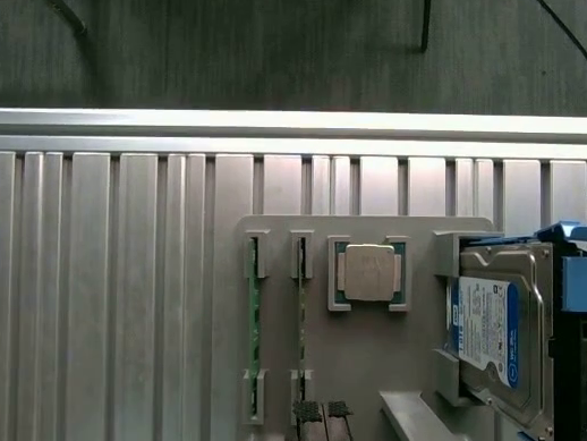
Between the surface at (265, 286) and the surface at (169, 83), the nearer to the camera turns out to be the surface at (265, 286).
Judging by eye, the surface at (125, 123) is 37.6cm from the camera.
Ranking the surface at (372, 221) and the surface at (377, 11) by depth, the farther comes out as the surface at (377, 11).
The distance between the camera and the surface at (24, 140) comes out to 37.5cm.
